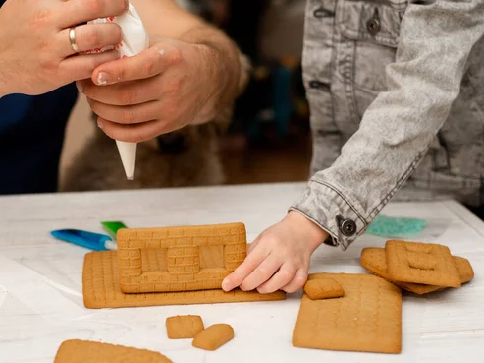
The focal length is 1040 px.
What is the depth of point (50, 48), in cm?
91.8
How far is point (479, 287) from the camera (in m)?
0.94
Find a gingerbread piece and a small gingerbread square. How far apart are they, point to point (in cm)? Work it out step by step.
Gingerbread piece: pixel (114, 298), depth ≈ 92.1 cm
Small gingerbread square: pixel (323, 289), depth ≈ 91.0 cm
Offset across the image ≈ 18.4 cm
Depth offset = 92.1 − 91.0 = 1.1 cm
Straight-line distance = √(offset across the image² + depth offset²) = √(18.4² + 1.1²) = 18.4 cm
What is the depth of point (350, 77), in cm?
114.3
